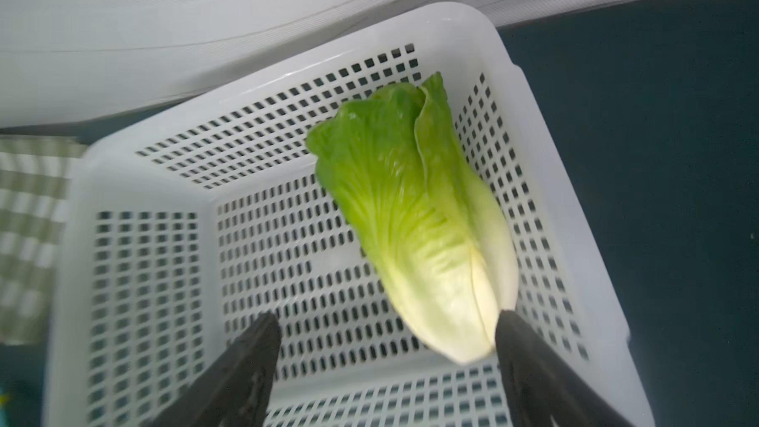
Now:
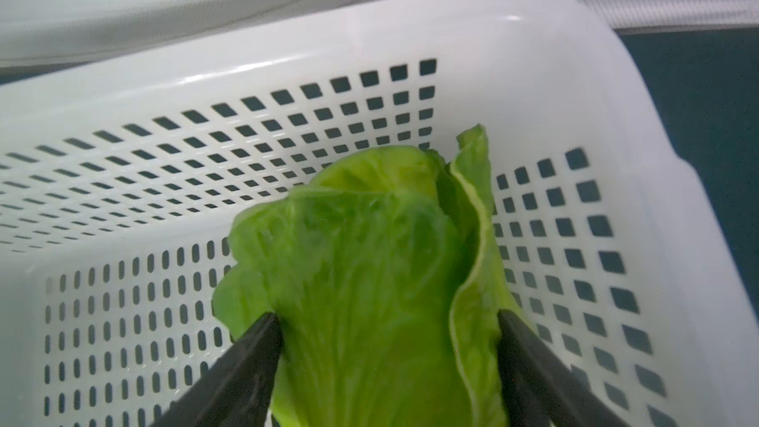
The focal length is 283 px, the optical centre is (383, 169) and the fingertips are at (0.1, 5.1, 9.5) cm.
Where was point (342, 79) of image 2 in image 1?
[369, 60]
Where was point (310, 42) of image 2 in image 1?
[354, 44]
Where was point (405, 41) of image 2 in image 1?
[398, 36]
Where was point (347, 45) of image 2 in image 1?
[370, 43]
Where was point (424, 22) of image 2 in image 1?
[405, 27]
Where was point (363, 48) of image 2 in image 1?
[378, 43]
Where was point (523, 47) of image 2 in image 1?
[454, 31]
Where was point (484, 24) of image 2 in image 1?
[432, 23]
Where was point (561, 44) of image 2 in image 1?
[468, 27]
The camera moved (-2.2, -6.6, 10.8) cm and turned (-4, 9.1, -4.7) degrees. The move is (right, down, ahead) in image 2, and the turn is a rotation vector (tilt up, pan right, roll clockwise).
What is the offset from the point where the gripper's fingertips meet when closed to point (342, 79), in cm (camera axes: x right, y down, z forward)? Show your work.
Match in image 1: (369, 60)
Lens distortion: small, but non-square pixels can throw off triangulation
Depth: about 10.9 cm
Right of the camera: about -1.6 cm
Down from the camera: about -3.2 cm
Offset = (right, down, depth) - fingertips = (-1.6, -3.2, 10.9) - (0.1, 5.1, 9.5) = (-1.7, -8.3, 1.4) cm
Would the fingertips close on that exact spot? no
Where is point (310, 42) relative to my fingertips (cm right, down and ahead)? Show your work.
Match in image 1: (354, 44)
Lens distortion: small, but non-square pixels can throw off triangulation
Depth: about 9.2 cm
Right of the camera: about -2.4 cm
Down from the camera: about -3.8 cm
Offset = (right, down, depth) - fingertips = (-2.4, -3.8, 9.2) - (0.1, 5.1, 9.5) = (-2.5, -8.9, -0.3) cm
Would the fingertips close on that exact spot? no
